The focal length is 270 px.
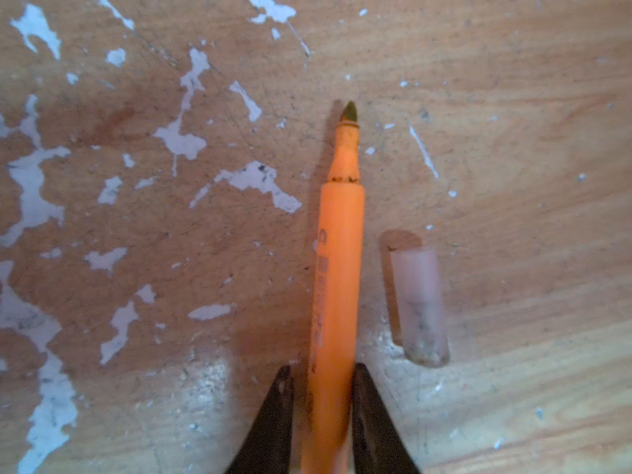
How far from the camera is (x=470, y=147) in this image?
100mm

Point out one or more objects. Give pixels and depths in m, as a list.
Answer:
- orange pen (339, 254): 0.083 m
- translucent pen cap (419, 307): 0.090 m

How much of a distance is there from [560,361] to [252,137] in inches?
5.64

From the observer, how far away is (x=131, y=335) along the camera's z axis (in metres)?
0.10

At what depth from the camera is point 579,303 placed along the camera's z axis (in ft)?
0.34

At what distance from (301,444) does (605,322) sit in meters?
0.12

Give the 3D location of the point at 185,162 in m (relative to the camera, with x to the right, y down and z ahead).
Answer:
(-0.047, -0.025, 0.095)

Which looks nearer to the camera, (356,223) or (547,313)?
(356,223)

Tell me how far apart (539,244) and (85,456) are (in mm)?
183

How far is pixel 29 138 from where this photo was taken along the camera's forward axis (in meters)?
0.09

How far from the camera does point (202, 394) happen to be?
0.324 ft

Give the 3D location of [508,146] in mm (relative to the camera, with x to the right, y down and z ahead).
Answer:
(74, -33, 101)

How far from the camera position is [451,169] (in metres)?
0.10

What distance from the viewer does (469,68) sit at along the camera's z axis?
9.9 centimetres

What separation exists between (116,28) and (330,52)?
0.08 m

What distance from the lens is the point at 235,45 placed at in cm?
9.4
